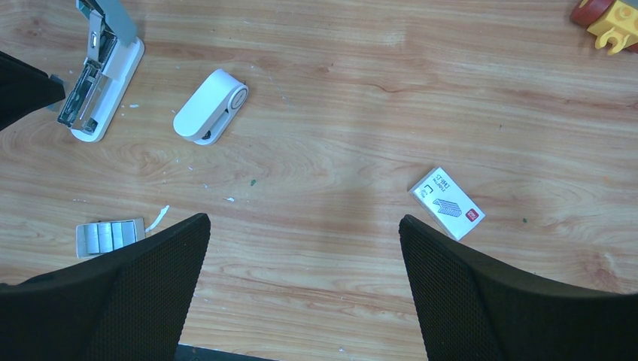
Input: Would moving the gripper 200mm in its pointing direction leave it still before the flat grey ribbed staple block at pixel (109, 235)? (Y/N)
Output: N
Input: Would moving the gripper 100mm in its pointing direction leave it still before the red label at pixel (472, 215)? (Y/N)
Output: N
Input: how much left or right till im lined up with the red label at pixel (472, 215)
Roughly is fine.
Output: 13cm to the right
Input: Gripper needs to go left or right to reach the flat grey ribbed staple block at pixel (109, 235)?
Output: left
